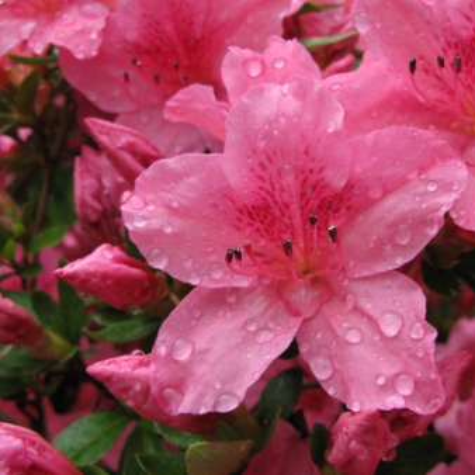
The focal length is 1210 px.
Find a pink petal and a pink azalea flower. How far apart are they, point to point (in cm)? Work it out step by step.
Pink petal: pixel (218, 347), depth ≈ 18.5 cm
Pink azalea flower: pixel (297, 255), depth ≈ 20.0 cm
Difference in the image plane ≈ 1.8 cm
Depth difference = 20.0 - 18.5 = 1.5 cm
Distance = √(difference in the image plane² + depth difference²) = √(1.8² + 1.5²) = 2.3 cm
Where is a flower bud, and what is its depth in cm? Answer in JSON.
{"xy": [113, 277], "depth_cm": 19.5}
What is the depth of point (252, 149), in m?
0.186
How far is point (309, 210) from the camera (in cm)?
19.5
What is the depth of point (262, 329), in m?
0.188
